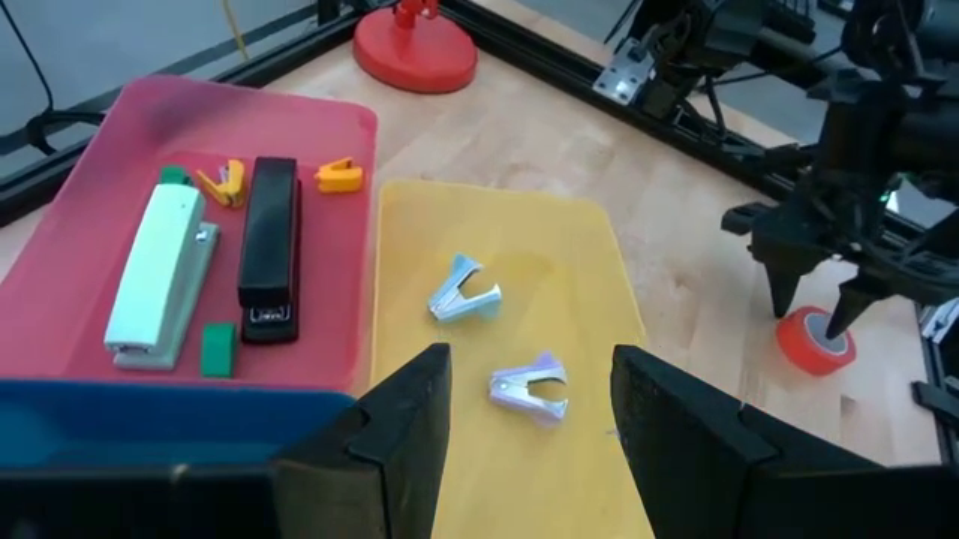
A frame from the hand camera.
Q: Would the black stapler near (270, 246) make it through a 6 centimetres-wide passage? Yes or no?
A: Yes.
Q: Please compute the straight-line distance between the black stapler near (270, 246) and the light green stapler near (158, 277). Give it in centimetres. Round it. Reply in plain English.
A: Going straight from the black stapler near (270, 246) to the light green stapler near (158, 277) covers 7 centimetres.
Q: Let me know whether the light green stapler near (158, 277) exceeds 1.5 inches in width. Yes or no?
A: Yes.
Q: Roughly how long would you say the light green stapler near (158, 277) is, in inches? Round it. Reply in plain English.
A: A ruler laid along the light green stapler near (158, 277) would read about 5 inches.
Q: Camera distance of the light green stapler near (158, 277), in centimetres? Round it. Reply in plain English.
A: In camera coordinates, the light green stapler near (158, 277) has a depth of 30 centimetres.
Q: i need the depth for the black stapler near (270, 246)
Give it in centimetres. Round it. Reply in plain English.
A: The camera sees the black stapler near (270, 246) at a depth of 32 centimetres.
